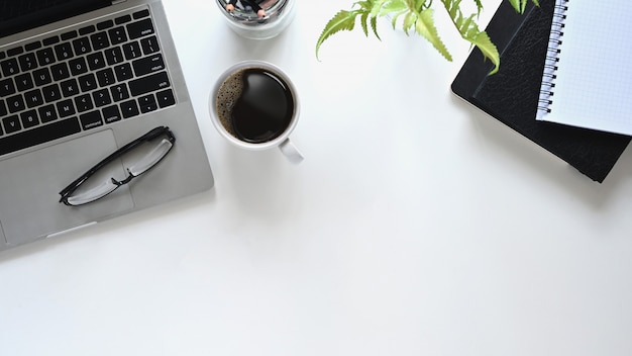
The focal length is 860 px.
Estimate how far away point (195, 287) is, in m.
0.899
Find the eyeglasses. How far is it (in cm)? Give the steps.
Pixel: (130, 170)
Opposite edges: (63, 202), (173, 135)
Size in pixels = sqrt((173 - 63)**2 + (202 - 135)**2) = 129 px
Physical size ~ 13.0 cm
Distance from the camera = focal length * physical size / size in pixels = 860 * 13.0 / 129 = 86.7 cm
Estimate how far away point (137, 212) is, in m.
0.894
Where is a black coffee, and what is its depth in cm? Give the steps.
Pixel: (254, 105)
Opposite edges: (218, 90), (291, 119)
Size in pixels = sqrt((291 - 218)**2 + (119 - 90)**2) = 79 px
Physical size ~ 7.9 cm
Distance from the camera = focal length * physical size / size in pixels = 860 * 7.9 / 79 = 86.0 cm
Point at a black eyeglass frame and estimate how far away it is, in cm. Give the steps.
Pixel: (114, 157)
Opposite edges: (60, 198), (170, 129)
Size in pixels = sqrt((170 - 60)**2 + (198 - 129)**2) = 130 px
Physical size ~ 13.1 cm
Distance from the camera = focal length * physical size / size in pixels = 860 * 13.1 / 130 = 86.7 cm
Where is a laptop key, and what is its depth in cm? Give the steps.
Pixel: (148, 84)
Opposite edges: (129, 89), (168, 78)
Size in pixels = sqrt((168 - 129)**2 + (89 - 78)**2) = 41 px
Physical size ~ 4.0 cm
Distance from the camera = focal length * physical size / size in pixels = 860 * 4.0 / 41 = 83.9 cm
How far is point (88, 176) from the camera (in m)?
0.869
